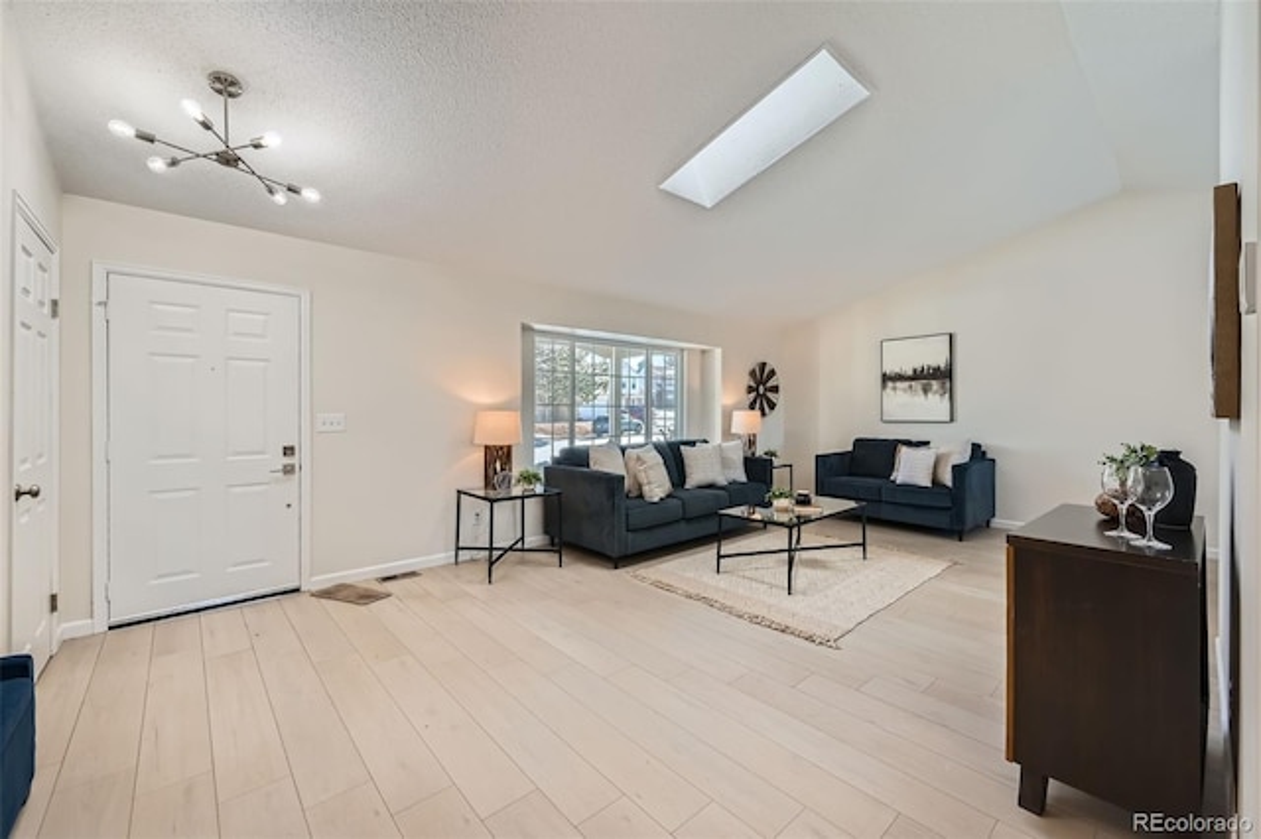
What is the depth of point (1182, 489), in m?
1.824
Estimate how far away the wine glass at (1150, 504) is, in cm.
159.3
